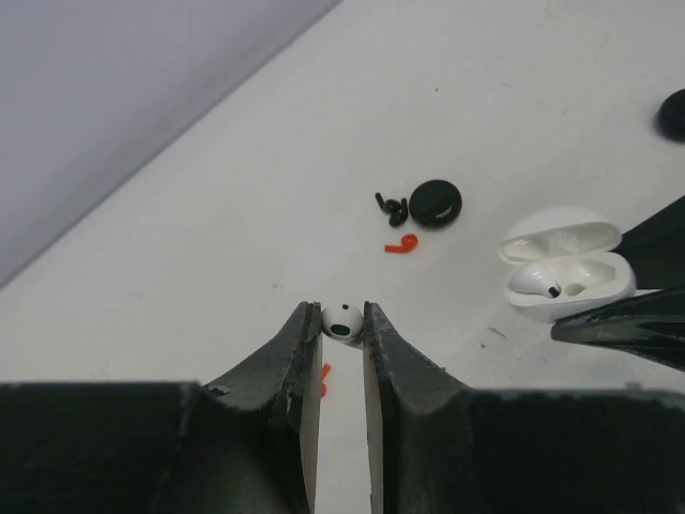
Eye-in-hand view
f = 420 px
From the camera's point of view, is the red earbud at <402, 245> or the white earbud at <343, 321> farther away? The red earbud, by depth.
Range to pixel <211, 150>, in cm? 54.5 cm from the camera.
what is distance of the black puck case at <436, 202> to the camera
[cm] I'd say 38.9 cm.
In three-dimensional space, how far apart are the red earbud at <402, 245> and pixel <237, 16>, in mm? 390 mm or so.
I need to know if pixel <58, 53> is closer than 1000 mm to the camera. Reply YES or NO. YES.
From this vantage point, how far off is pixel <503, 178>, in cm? The camera is 39.6 cm from pixel <503, 178>.
